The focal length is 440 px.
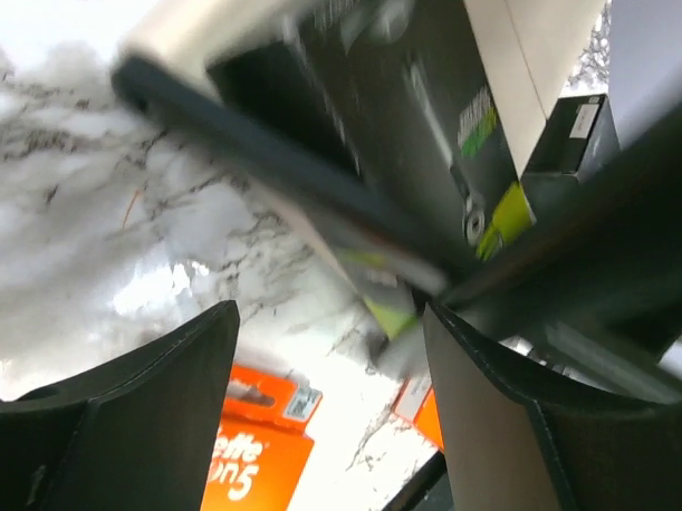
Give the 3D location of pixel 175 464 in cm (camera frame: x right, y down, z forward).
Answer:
(-3.7, 4.7, 9.7)

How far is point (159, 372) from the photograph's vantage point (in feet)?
0.291

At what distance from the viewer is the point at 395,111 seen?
172 mm

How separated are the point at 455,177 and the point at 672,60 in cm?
52.3

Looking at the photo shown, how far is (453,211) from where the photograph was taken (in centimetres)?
20.1

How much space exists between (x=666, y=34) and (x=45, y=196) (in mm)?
666

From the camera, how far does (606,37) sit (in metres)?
0.521

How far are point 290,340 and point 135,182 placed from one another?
119 millimetres

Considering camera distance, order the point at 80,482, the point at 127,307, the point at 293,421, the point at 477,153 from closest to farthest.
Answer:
the point at 80,482 → the point at 127,307 → the point at 477,153 → the point at 293,421

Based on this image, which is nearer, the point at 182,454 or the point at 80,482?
the point at 80,482

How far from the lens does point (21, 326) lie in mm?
162

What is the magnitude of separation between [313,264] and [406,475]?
215mm

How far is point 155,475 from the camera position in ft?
0.285

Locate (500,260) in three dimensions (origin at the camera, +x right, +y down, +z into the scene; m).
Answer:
(0.049, 0.002, 0.132)

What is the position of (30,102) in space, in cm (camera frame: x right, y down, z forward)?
(-10.9, -5.4, 15.4)

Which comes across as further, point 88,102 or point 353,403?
point 353,403

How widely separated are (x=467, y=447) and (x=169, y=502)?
0.067m

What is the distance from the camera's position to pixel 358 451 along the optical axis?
30.8 cm

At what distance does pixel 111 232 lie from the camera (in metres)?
0.178

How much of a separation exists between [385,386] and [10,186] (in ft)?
0.828

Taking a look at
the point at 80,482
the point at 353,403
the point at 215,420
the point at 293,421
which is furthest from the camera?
the point at 353,403

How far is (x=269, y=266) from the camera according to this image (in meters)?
0.234

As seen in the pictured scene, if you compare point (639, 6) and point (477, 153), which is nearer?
point (477, 153)
